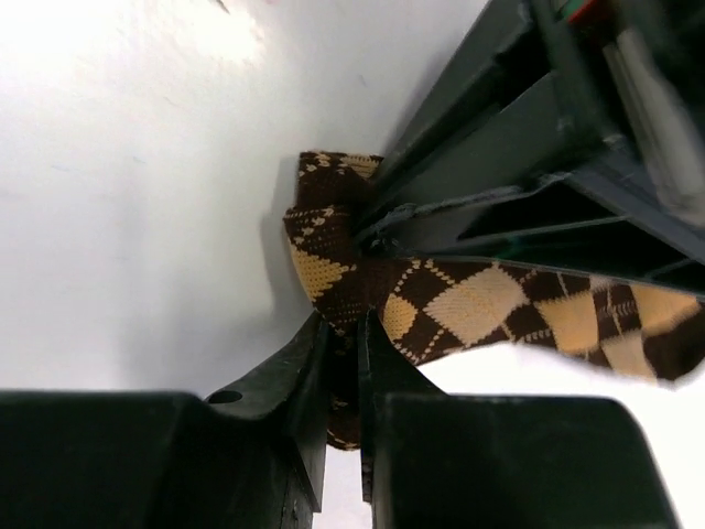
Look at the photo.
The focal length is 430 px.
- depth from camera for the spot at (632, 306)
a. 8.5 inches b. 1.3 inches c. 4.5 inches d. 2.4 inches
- a.
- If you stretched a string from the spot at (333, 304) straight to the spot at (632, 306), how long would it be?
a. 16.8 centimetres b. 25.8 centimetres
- a.
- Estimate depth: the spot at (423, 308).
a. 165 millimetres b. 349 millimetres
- a.
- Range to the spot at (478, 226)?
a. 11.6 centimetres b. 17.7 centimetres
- a.
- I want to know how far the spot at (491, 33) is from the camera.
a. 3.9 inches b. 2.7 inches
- a.
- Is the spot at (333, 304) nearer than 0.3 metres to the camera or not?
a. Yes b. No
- a.
